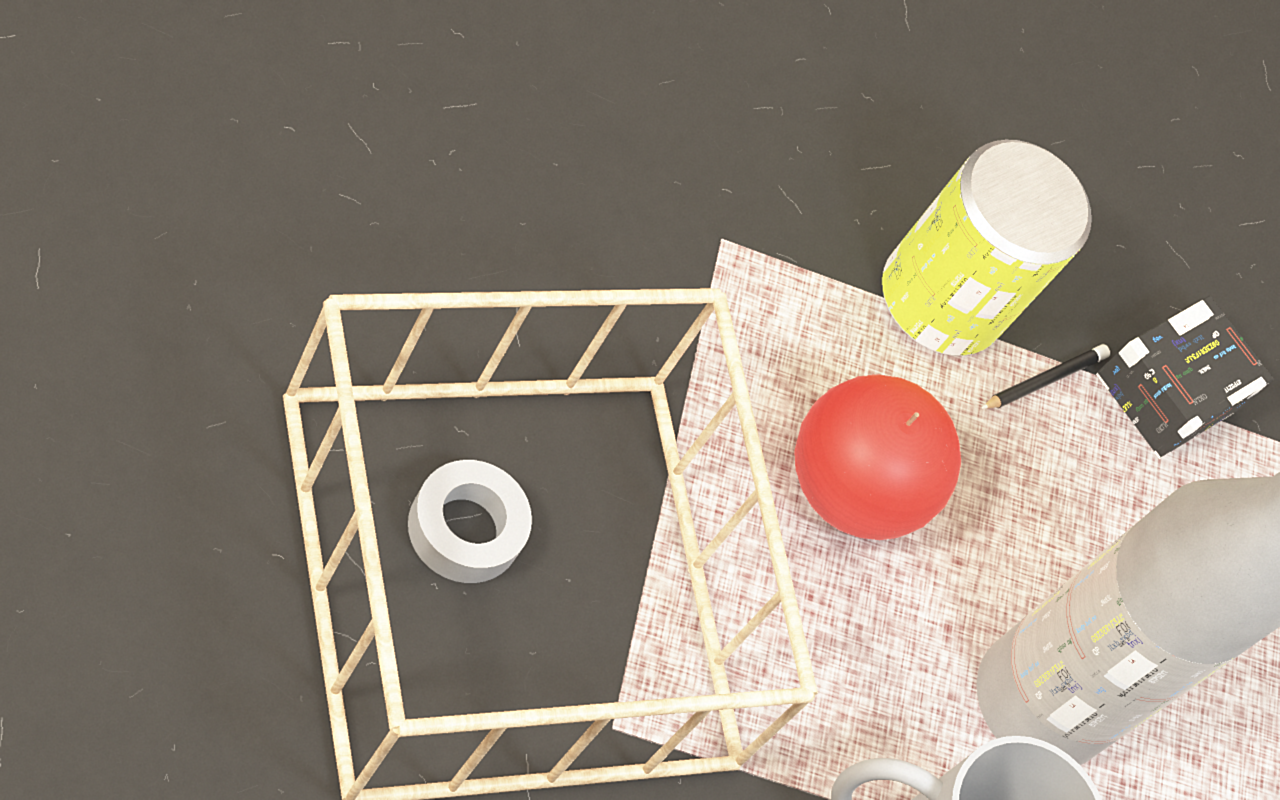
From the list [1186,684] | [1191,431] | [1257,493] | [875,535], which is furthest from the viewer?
[1191,431]

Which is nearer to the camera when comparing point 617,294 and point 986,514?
point 617,294

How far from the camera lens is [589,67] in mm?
1370

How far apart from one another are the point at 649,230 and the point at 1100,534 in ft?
0.954

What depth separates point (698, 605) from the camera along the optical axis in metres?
1.232

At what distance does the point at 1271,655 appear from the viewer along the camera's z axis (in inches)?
52.55

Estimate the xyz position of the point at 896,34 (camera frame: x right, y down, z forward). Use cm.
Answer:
(14.9, -21.3, 145.2)

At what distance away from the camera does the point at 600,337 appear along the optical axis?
1.217 meters

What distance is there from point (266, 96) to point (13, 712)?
361 millimetres

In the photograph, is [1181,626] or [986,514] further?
[986,514]

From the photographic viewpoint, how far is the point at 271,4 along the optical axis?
4.336 feet

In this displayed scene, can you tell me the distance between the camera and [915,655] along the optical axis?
1265 millimetres

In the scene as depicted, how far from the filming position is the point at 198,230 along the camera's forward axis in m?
1.246

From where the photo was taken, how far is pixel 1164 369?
1.349 m

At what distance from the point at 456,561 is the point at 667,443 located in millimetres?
140

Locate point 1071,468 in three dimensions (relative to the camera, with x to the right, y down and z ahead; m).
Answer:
(0.233, 0.037, 1.349)

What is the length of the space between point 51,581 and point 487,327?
0.861 feet
